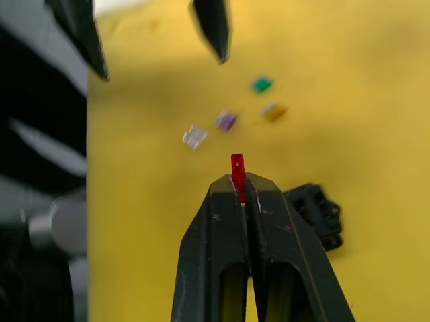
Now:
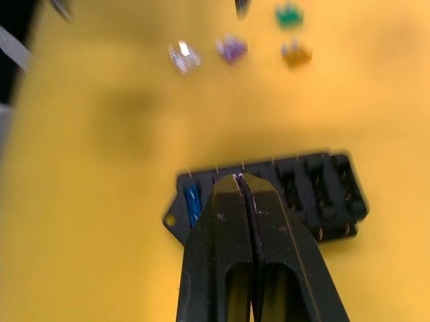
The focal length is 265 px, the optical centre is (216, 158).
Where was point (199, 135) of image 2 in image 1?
hidden
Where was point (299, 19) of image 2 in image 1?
[270, 84]
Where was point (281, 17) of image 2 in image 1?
[259, 86]
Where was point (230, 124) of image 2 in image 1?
hidden
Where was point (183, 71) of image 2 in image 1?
[195, 145]
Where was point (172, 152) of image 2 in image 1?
hidden
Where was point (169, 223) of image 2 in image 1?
hidden
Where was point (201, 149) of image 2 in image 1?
hidden
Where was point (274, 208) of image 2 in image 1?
on the gripper
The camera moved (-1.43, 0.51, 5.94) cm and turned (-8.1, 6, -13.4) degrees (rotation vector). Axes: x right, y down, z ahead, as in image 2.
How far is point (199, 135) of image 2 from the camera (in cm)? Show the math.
In image 1: hidden, so can't triangulate
Depth by eye: about 15.7 cm
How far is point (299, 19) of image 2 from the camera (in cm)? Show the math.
In image 1: (270, 84)
Lens distortion: small
Corrected for the turn = (270, 84) rotated by (8.1, -6, 13.4) degrees = (264, 56)
Shift in y = 56 - 19 = 37 px
Pixels from centre = 56 - 158 = -102 px
Depth = (focal length * move down - pixels from centre * move ahead) / shift = (265 * 0.51 - (-102) * 5.94) / 37 = (135.15 - (-605.88)) / 37 = 741.03 / 37 = 20.0 cm
